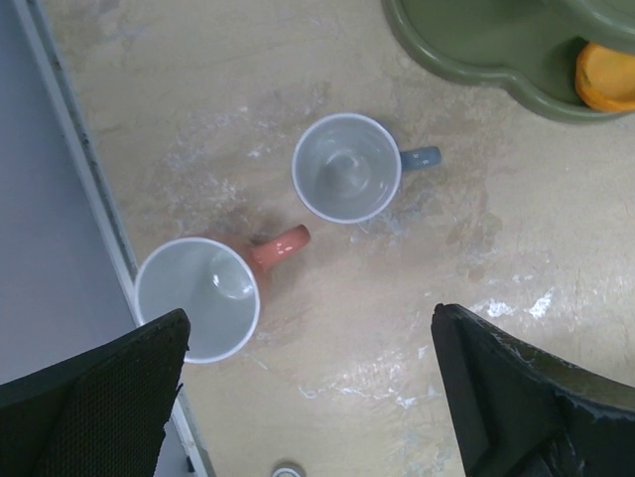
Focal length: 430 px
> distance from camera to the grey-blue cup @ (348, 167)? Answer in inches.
Approx. 13.5 in
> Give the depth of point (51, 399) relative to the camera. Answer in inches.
Approx. 3.0 in
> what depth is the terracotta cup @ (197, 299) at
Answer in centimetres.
Approx. 34.1 cm
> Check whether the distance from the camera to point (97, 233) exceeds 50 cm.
No
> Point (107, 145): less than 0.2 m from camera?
No
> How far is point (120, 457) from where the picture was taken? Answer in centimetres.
Approx. 9.9 cm
